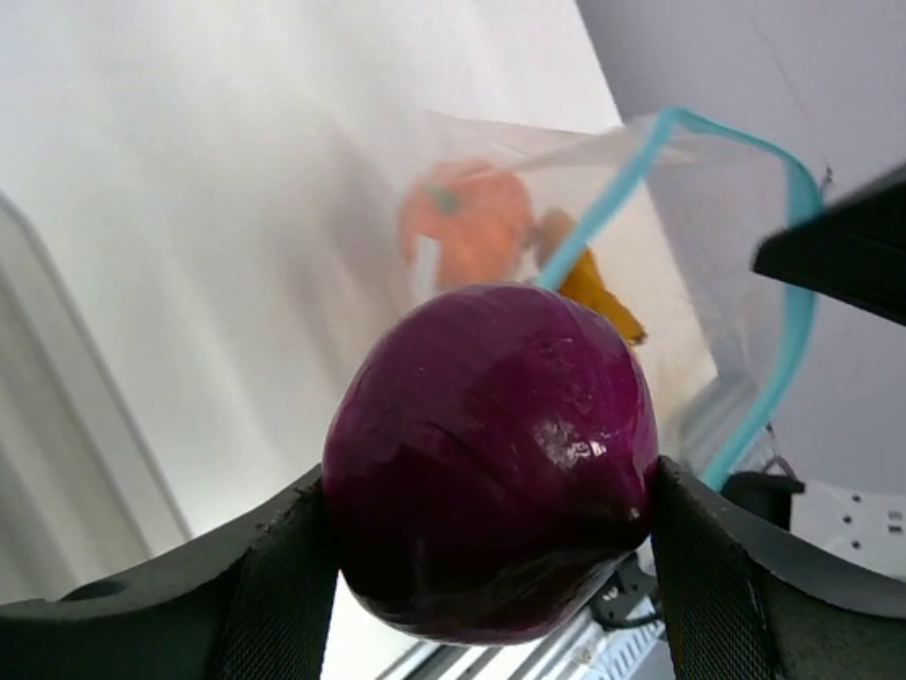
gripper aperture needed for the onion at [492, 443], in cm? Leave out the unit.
6.5
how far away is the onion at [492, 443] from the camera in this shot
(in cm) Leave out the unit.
10.9
